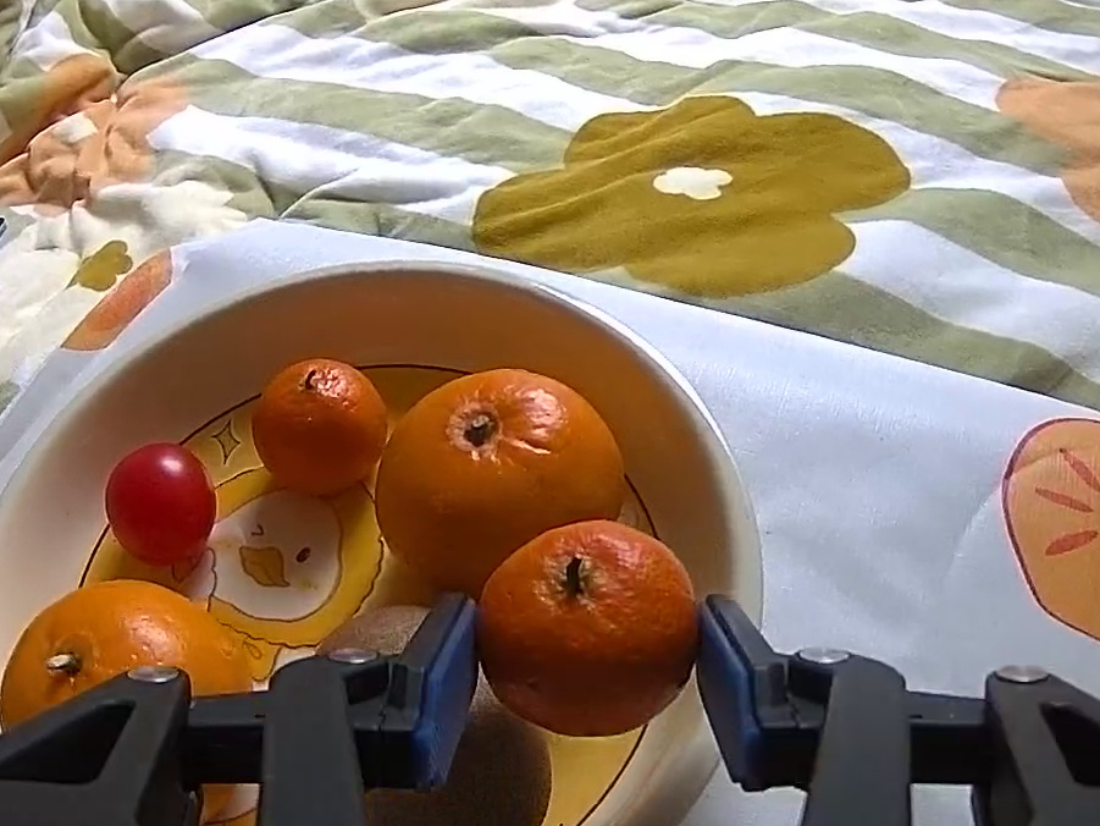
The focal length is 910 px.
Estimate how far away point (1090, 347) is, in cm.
50.4
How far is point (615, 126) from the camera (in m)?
0.69
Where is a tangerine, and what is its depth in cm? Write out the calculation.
Location: (589, 627)
Edge pixels: (587, 521), (587, 737)
Size in the image = 737 - 521 = 216 px
Physical size ≈ 3.2 cm
Depth = focal length × physical size / size in the image = 910 × 3.2 / 216 = 13.5 cm
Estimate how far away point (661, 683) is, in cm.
12.5
